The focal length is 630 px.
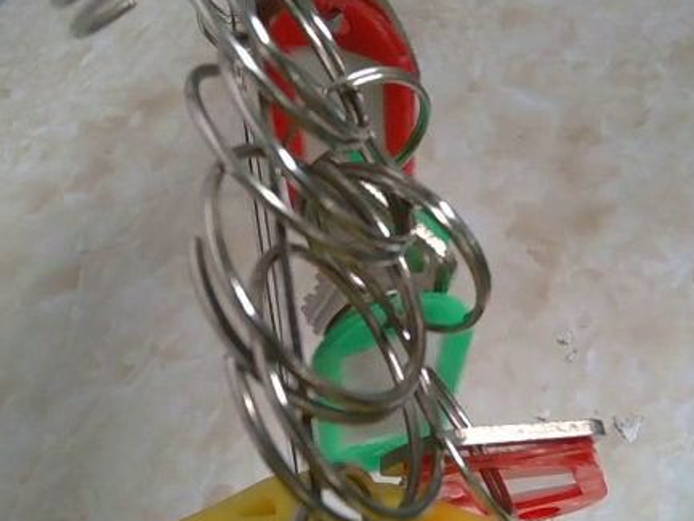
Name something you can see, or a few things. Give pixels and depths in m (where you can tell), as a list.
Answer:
- silver key blade (526, 432)
- green tag (443, 313)
- table (667, 133): 0.424 m

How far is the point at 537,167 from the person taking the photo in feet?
1.38

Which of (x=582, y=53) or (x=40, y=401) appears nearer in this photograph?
(x=40, y=401)

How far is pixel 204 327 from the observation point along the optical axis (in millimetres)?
382

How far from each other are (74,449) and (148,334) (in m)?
0.08

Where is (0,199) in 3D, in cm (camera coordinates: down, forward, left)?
(-4.5, 45.7, 25.4)

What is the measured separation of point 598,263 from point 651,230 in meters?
0.04

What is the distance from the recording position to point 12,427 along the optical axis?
0.36 m

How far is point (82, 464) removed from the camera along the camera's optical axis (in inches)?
13.53

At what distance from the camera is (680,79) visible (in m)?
0.45

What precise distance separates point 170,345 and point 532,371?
0.693 ft

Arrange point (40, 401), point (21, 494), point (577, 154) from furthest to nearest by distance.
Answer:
point (577, 154), point (40, 401), point (21, 494)

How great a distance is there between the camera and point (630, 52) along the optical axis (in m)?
0.47

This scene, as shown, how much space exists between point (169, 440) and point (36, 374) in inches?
3.95

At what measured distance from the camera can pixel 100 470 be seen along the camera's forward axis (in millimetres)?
341

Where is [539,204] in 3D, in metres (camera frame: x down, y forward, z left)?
(-0.035, 0.404, -0.122)

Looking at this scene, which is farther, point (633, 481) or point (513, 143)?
point (513, 143)

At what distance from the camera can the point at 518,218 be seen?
1.312 ft
